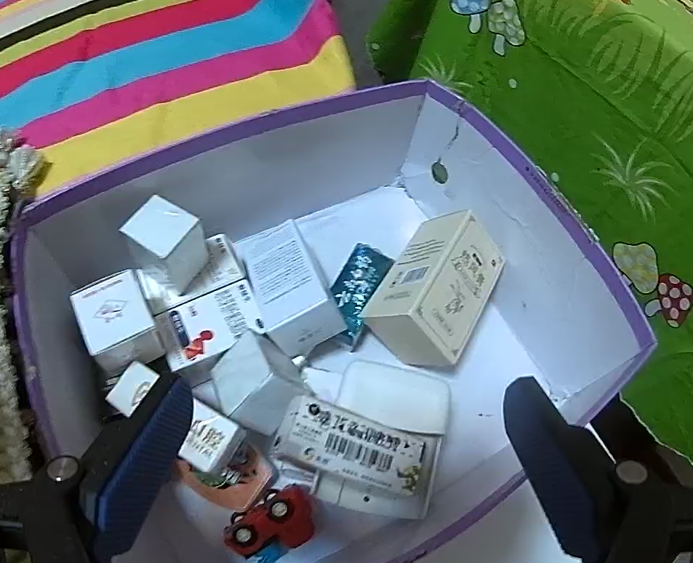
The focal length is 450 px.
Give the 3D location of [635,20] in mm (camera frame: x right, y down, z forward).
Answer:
(242, -212, 266)

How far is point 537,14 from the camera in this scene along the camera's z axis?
344mm

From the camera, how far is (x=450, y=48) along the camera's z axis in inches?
17.86

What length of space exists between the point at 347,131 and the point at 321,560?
28.4cm

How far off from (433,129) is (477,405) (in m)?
0.20

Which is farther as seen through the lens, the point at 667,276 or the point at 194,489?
the point at 667,276

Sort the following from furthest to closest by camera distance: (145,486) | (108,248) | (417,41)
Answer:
(417,41) > (108,248) > (145,486)

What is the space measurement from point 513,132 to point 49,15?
54.3 centimetres

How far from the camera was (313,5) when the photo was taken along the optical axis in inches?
12.06

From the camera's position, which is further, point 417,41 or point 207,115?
point 417,41

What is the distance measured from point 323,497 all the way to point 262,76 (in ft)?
0.92

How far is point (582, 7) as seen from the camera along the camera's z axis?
0.30 meters

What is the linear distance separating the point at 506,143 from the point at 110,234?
0.27m

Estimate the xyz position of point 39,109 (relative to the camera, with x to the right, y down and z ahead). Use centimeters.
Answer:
(-23.5, -12.6, 26.3)

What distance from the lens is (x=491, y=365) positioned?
313 millimetres

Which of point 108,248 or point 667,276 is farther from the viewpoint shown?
point 667,276

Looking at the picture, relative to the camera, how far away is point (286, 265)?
27.8 centimetres

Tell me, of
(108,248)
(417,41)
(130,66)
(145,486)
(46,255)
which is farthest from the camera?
(417,41)

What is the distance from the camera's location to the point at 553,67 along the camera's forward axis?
364mm

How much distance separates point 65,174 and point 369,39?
45.6 cm

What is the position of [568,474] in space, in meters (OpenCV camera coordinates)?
(0.042, 0.038, 0.072)

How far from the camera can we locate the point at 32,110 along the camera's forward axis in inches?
10.29

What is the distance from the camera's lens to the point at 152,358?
24.5 cm
